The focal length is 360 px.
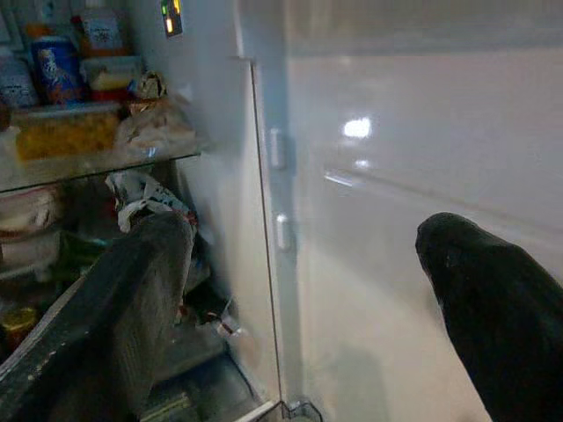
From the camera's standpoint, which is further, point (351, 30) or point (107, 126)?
point (107, 126)

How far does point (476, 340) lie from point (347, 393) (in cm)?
31.2

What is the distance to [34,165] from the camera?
0.448 meters

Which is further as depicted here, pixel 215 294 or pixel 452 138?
pixel 215 294

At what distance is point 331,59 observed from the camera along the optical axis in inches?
9.62

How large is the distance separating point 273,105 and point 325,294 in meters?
0.178

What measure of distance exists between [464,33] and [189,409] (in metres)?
0.611

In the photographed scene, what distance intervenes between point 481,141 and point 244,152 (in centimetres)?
27.1

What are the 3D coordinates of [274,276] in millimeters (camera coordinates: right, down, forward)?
(-6, 73, 368)

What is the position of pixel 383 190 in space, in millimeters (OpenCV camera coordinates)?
(68, -11, 235)

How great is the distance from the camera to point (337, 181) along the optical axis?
275 mm

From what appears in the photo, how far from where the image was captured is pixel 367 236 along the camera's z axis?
0.261 meters

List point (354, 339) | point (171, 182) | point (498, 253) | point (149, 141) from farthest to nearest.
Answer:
1. point (171, 182)
2. point (149, 141)
3. point (354, 339)
4. point (498, 253)

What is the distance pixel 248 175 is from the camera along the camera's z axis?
1.342 feet

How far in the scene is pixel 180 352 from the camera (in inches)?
23.22

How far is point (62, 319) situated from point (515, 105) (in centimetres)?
18.2

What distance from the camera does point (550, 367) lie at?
5.7cm

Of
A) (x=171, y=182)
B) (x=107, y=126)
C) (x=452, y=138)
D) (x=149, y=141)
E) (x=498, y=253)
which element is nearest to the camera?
(x=498, y=253)

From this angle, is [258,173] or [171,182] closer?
[258,173]

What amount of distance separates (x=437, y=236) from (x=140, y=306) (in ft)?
0.240

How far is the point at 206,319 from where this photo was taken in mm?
534

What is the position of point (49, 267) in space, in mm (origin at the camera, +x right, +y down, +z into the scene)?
(-320, 85, 487)

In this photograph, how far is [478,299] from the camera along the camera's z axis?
0.240 ft
